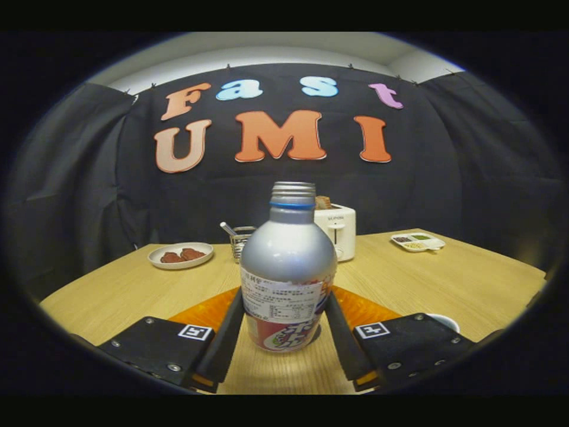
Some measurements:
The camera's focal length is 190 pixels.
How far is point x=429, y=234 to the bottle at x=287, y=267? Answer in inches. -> 29.7 in
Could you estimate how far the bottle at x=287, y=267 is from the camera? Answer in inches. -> 3.8 in
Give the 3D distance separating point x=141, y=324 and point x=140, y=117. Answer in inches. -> 46.6 in
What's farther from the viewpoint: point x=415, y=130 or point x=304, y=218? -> point x=415, y=130
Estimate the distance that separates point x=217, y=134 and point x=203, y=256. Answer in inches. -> 23.3 in
